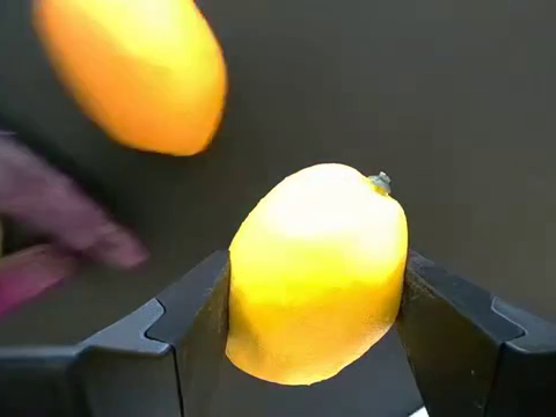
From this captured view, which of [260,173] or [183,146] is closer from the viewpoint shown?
[183,146]

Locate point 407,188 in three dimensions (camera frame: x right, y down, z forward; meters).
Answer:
(0.075, -0.012, 0.216)

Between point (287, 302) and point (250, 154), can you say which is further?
point (250, 154)

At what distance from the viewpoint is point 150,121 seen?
0.14 metres

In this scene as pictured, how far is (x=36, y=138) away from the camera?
173 mm

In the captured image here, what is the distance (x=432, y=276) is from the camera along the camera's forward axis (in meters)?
0.09

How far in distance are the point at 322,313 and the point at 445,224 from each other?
16.3 cm

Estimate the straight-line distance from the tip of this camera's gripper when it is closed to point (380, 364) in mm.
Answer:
148

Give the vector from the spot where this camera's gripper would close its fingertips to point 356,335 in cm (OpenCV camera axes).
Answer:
(0.6, 1.3, -1.6)

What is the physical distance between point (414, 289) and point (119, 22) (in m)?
0.12

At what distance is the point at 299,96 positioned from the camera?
0.642 ft

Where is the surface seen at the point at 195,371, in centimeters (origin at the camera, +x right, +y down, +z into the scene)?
(-1.5, 3.0, 7.0)

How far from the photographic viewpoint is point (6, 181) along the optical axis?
14.2 cm

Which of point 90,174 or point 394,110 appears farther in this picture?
point 394,110

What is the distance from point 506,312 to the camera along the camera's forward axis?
6.9cm

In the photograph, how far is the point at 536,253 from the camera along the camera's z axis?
0.788 feet

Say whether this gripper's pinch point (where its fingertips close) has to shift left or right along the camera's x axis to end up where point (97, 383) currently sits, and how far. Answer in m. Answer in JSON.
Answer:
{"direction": "left", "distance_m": 0.032}

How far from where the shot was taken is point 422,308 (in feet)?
0.29

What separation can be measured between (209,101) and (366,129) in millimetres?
98

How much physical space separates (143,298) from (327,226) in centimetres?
13.7

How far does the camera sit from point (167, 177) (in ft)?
0.61

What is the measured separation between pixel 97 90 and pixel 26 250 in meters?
0.07

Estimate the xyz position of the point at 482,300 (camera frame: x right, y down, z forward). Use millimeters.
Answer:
(41, 19, 74)

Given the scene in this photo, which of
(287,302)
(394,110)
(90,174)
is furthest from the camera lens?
(394,110)

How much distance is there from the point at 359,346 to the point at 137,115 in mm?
108

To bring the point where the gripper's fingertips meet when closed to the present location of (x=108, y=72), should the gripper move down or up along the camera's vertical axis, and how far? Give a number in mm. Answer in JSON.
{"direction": "up", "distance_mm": 65}

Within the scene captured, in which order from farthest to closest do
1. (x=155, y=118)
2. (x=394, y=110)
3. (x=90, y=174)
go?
(x=394, y=110) > (x=90, y=174) > (x=155, y=118)
